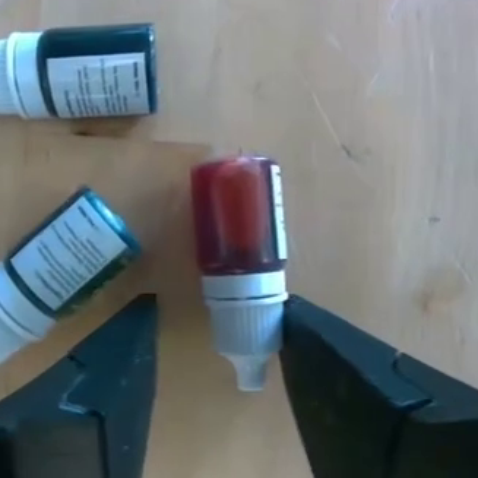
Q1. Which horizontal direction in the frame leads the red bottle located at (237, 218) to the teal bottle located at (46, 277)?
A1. left

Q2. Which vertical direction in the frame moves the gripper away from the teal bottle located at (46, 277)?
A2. down

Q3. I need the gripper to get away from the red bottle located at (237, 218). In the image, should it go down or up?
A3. down

